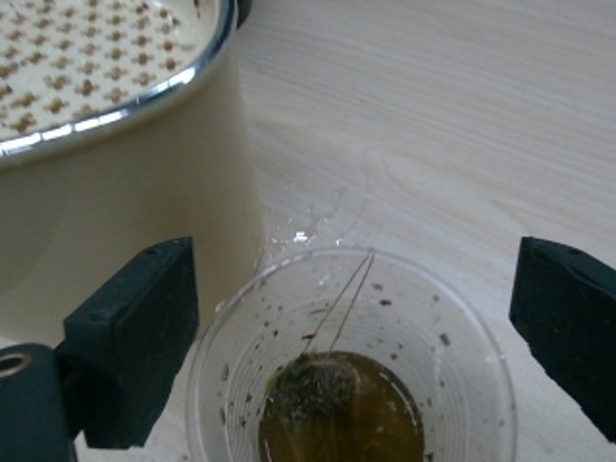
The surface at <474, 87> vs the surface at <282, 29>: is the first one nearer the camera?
yes
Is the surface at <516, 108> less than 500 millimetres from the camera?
yes
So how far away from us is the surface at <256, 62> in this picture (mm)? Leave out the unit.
325
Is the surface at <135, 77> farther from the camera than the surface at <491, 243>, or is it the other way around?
surface at <491, 243>
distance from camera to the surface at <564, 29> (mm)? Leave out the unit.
342
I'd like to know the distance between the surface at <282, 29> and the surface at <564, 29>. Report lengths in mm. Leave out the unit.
237
